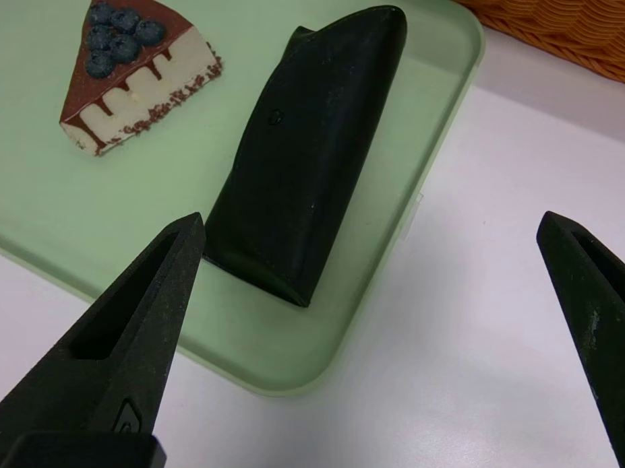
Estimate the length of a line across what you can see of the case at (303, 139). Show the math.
True size ≈ 6.8 cm
Edge pixels: (249, 117), (363, 163)
Apparent size = √((363 - 249)² + (163 - 117)²) = 123 px
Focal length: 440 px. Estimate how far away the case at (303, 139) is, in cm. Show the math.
Distance from the camera = focal length · true size / apparent size = 440 · 6.8 / 123 = 24.3 cm
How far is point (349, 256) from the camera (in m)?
0.25
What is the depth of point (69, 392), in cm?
6.6
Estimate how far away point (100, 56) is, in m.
0.23
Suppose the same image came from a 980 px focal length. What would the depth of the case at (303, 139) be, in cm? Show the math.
Distance from the camera = focal length · true size / apparent size = 980 · 6.8 / 123 = 54.2 cm
